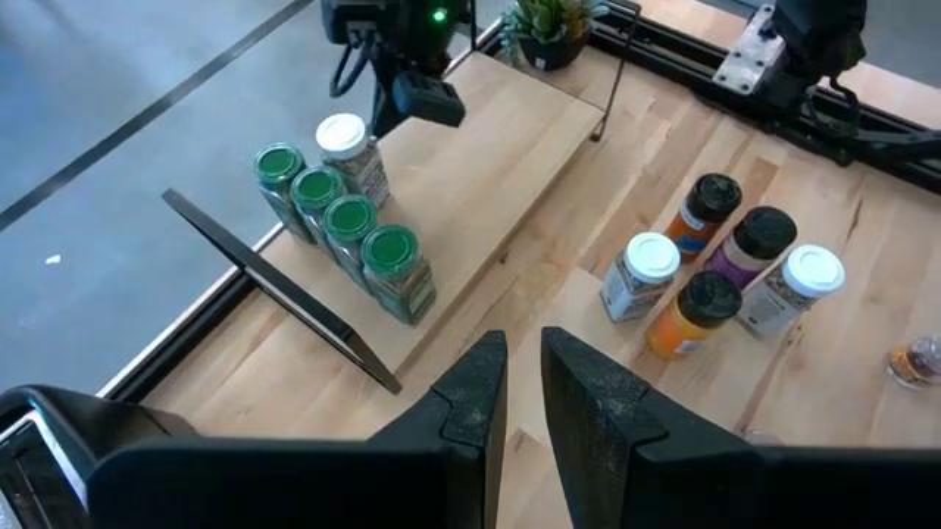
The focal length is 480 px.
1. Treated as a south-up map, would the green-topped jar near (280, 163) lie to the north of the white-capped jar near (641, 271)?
No.
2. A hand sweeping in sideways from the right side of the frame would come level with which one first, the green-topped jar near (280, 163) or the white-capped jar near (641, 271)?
The white-capped jar.
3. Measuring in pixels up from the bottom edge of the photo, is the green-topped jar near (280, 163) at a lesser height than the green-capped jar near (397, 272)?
No.
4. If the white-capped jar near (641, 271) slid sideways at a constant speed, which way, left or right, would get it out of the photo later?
Left.
